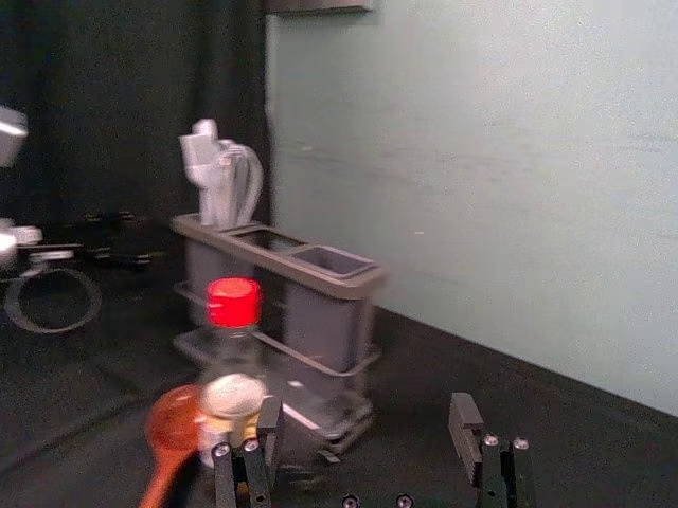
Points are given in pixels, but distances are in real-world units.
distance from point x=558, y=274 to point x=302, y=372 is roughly 593 millimetres
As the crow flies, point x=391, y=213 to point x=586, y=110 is 410 millimetres.
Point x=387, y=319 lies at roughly 607 millimetres from the camera.
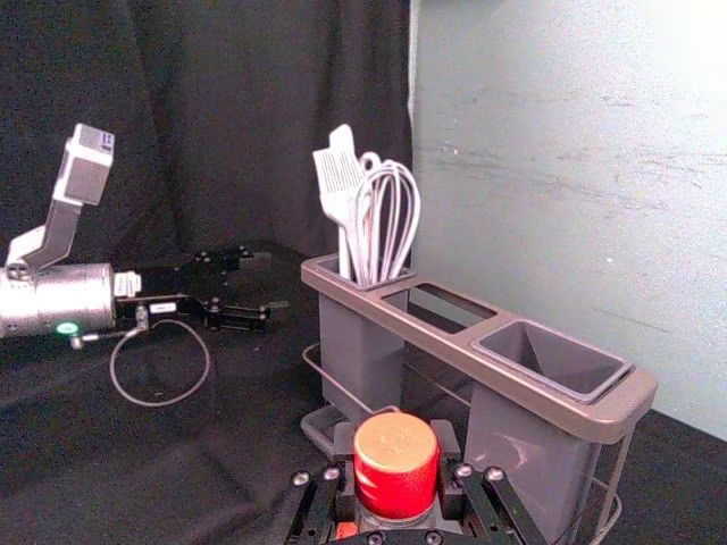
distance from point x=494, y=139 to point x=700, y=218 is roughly 347 millimetres
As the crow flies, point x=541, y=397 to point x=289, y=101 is 780 millimetres.
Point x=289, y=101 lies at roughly 842 millimetres from the camera.
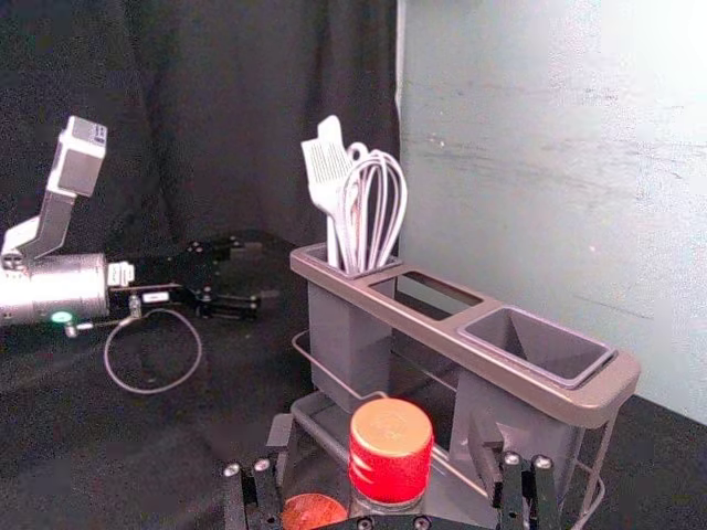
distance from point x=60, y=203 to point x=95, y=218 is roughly 483 millimetres
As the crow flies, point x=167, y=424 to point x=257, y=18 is 696 millimetres.
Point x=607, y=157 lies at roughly 666 millimetres from the camera.
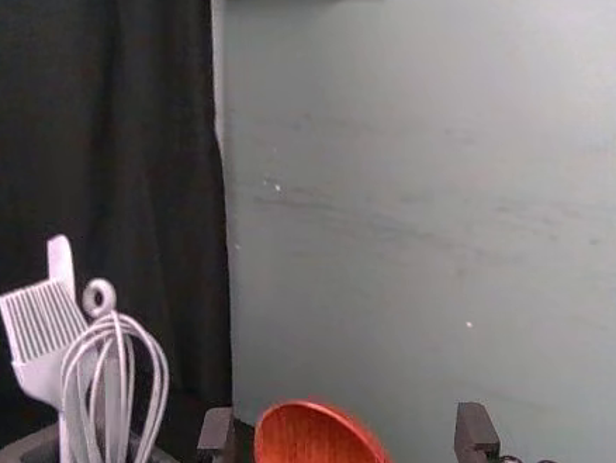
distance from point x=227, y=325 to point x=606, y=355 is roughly 588 millimetres
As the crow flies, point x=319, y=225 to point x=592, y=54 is 421 millimetres.
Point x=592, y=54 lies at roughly 577 millimetres from the camera.
